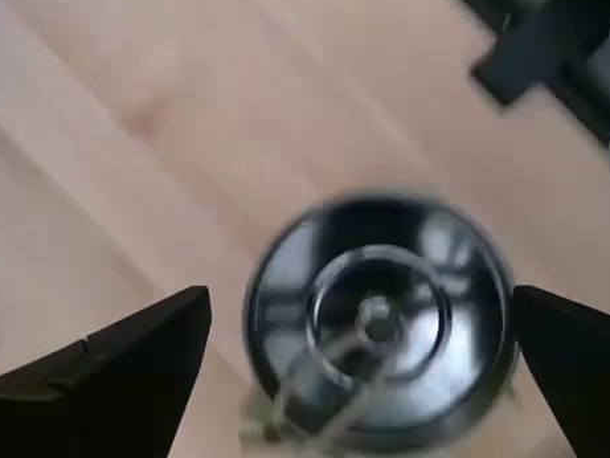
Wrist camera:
Operator: Which is at a greater distance from the camera, the point at (242, 270) or the point at (609, 409)?
Options: the point at (609, 409) | the point at (242, 270)
Robot: the point at (242, 270)
Operator: Please tell me the depth of the point at (557, 383) as seen from the camera.
Options: 18.6 cm | 8.6 cm
Robot: 8.6 cm
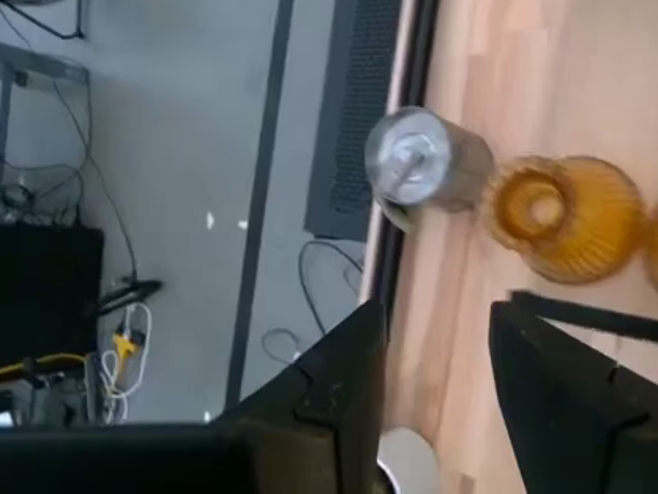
Operator: Which is at a greater distance from the camera, the point at (114, 234) or the point at (226, 220)?
Options: the point at (114, 234) | the point at (226, 220)
Robot: the point at (114, 234)
Operator: Please tell me the depth of the point at (346, 30) as seen from the camera.
Options: 74.3 cm | 53.0 cm
Robot: 74.3 cm
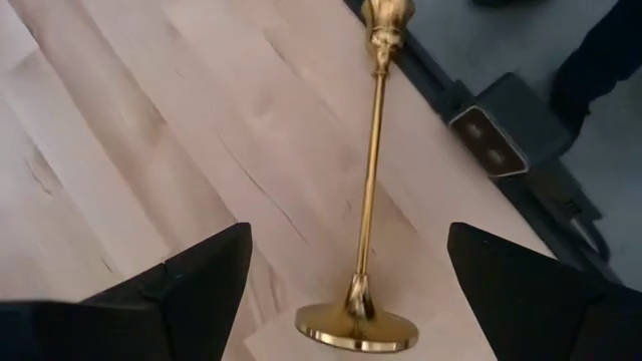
Operator: Which is at a greater distance from the camera, the point at (47, 297) or the point at (181, 320)?
Options: the point at (181, 320) | the point at (47, 297)
Robot: the point at (47, 297)
Operator: Please tell me the depth of the point at (387, 330) as seen from the camera.
Options: 33.2 cm | 16.0 cm
Robot: 16.0 cm
